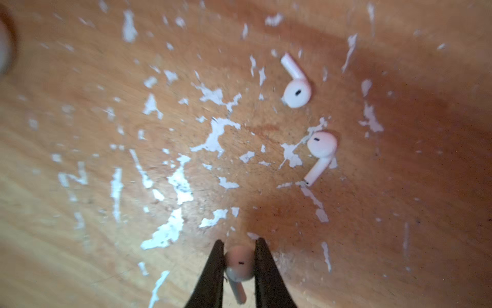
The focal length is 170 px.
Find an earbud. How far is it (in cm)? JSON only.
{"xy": [296, 96], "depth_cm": 10.5}
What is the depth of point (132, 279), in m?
0.127
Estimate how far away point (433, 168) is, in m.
0.110
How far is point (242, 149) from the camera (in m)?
0.119
